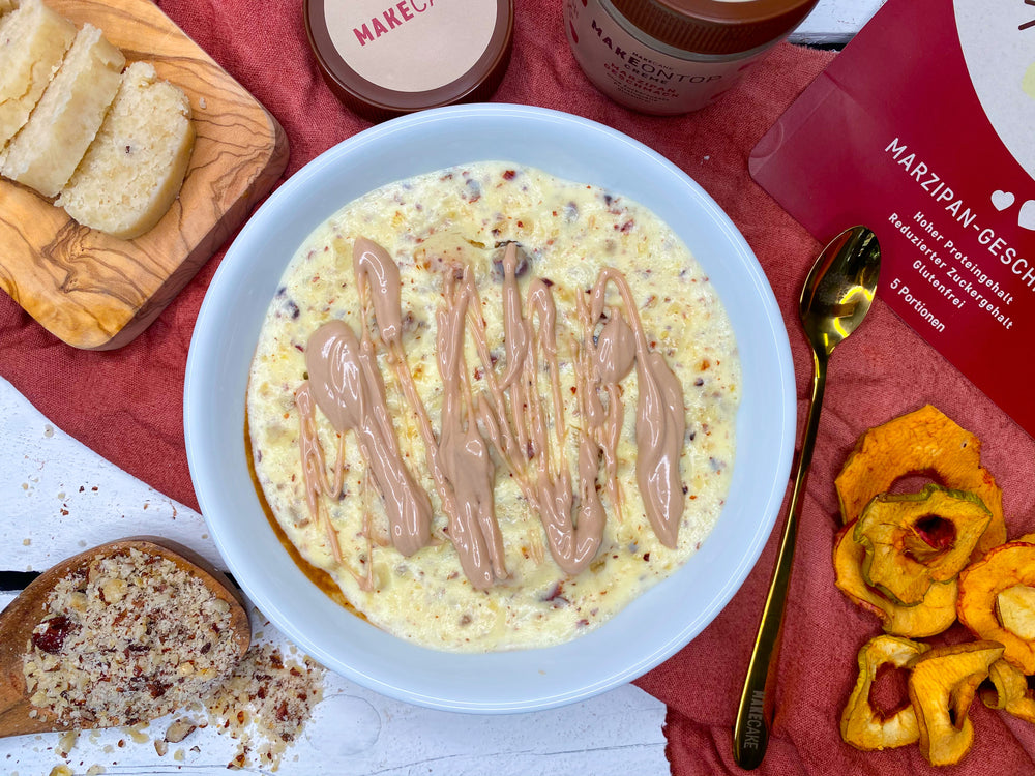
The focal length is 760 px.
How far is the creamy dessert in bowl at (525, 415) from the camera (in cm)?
22.9
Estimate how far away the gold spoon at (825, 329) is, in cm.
25.9
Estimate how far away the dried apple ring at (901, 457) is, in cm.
26.4
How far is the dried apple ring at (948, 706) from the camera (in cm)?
25.6
